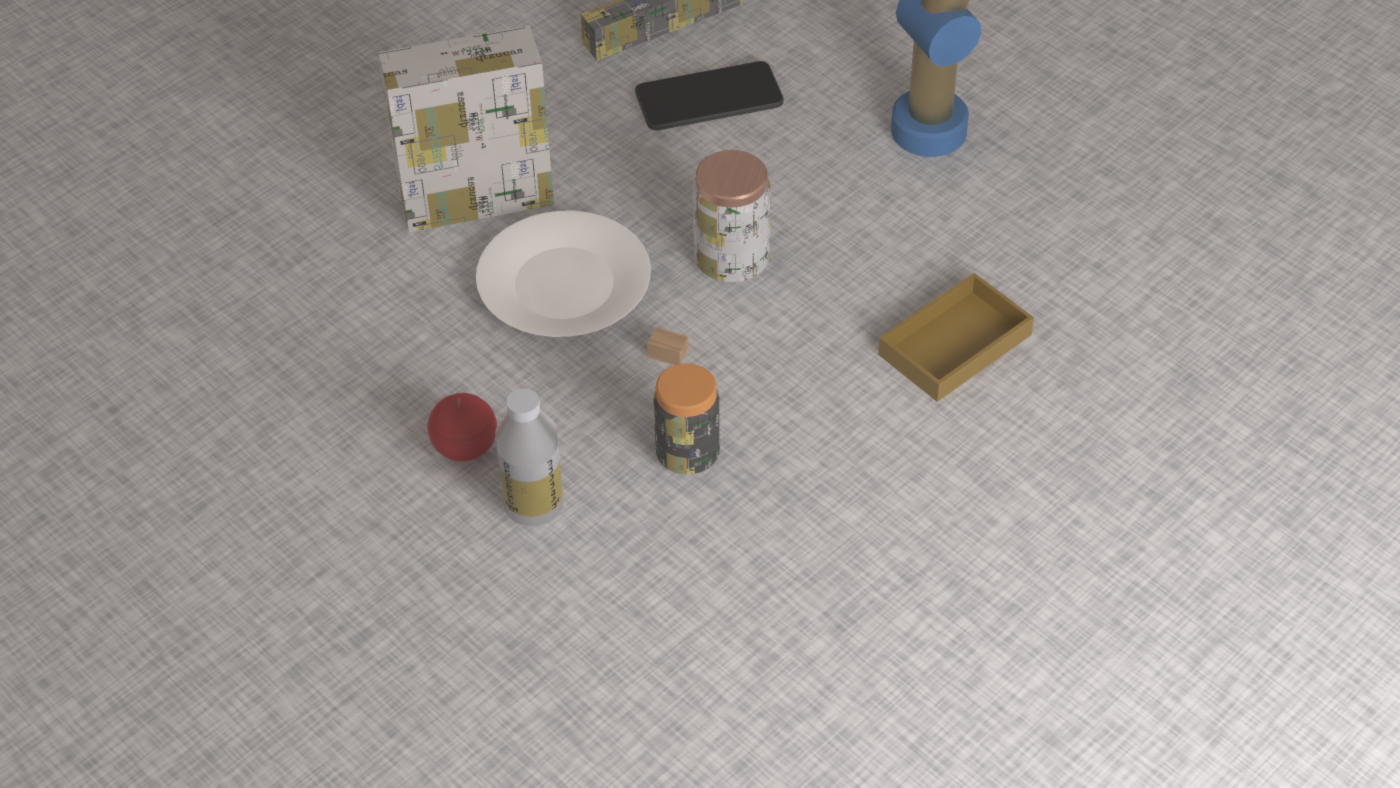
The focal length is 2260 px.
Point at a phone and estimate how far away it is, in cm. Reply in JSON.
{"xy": [708, 95], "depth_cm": 255.4}
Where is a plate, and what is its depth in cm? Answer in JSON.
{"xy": [563, 273], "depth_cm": 238.0}
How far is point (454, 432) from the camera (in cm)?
217.5
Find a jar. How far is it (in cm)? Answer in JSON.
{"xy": [687, 419], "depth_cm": 214.0}
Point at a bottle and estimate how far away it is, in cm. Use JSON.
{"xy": [529, 461], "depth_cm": 209.2}
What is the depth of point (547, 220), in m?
2.41
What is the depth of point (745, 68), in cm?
258.3
